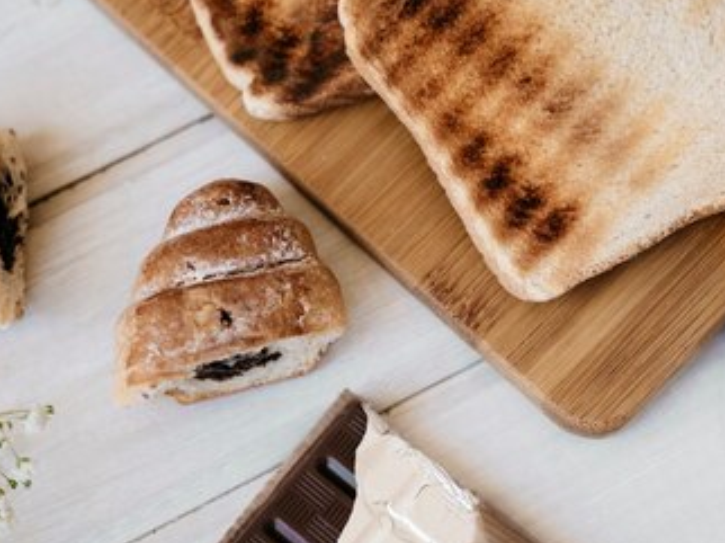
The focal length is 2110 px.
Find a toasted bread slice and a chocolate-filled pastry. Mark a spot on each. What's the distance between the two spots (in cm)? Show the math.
Toasted bread slice: at (593, 68), depth ≈ 56.7 cm
Chocolate-filled pastry: at (226, 300), depth ≈ 56.4 cm
Gap across the image ≈ 11.7 cm
Depth gap = 56.7 - 56.4 = 0.3 cm
Straight-line distance = √(gap across the image² + depth gap²) = √(11.7² + 0.3²) = 11.7 cm
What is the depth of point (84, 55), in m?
0.613
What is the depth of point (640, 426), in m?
0.581
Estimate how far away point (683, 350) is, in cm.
56.6
